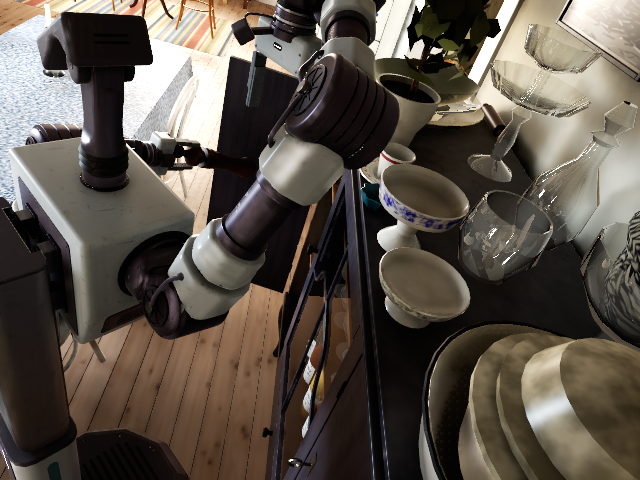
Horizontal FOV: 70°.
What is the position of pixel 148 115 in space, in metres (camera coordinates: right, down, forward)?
(-0.814, -0.591, 2.184)

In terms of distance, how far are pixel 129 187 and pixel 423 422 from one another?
21.24 inches

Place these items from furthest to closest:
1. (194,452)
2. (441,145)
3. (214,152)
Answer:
(194,452) → (214,152) → (441,145)

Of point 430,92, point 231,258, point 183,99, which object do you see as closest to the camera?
point 231,258

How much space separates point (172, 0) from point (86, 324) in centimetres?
637.4

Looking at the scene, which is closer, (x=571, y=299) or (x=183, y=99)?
(x=571, y=299)

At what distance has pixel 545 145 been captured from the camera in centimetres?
117.2

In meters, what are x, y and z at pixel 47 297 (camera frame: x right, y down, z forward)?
(-0.391, 0.083, 0.661)

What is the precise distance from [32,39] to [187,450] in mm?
2236

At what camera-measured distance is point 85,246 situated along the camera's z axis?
0.595 meters

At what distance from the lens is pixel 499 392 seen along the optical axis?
0.409 metres

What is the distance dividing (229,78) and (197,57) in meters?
3.726

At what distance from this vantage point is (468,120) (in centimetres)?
132.1

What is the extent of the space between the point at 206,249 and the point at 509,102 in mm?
1175

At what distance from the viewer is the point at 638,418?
1.159 feet

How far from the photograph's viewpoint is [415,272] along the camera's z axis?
0.694 metres

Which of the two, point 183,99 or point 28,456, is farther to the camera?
point 183,99

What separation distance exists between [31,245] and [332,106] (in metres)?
0.505

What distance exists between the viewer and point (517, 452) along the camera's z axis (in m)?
0.373

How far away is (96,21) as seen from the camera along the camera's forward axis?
535 mm

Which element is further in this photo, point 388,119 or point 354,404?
point 354,404

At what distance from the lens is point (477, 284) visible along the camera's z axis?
2.554 feet

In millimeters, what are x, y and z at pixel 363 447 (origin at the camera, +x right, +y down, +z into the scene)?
(57, 273, 604)
